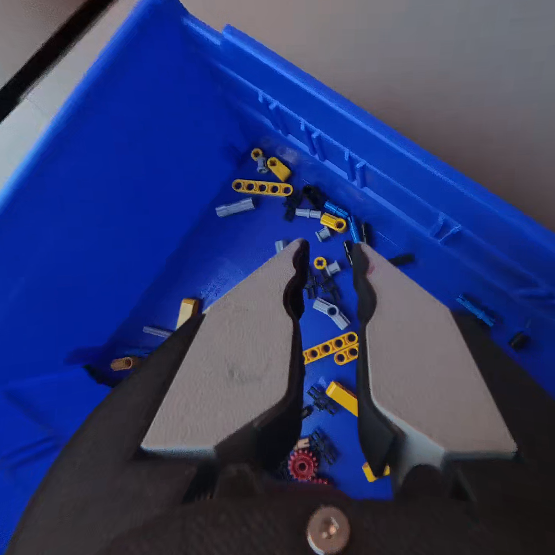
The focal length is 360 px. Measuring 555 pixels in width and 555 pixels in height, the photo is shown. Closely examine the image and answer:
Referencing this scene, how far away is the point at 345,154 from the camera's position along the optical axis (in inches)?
5.77

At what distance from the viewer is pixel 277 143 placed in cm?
20.4

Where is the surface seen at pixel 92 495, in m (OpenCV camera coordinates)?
(-0.028, 0.035, 0.063)

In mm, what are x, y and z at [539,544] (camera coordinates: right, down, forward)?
(36, 36, 44)

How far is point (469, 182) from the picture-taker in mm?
109

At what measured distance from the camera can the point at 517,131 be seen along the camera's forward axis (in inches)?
7.69

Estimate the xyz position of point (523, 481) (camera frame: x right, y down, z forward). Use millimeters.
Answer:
(41, 33, 53)

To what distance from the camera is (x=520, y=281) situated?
0.132 metres

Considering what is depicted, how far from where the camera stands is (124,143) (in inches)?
6.96

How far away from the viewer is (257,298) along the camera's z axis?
0.102 meters

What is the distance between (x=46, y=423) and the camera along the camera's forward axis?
0.204 metres

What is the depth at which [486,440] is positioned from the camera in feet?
0.196
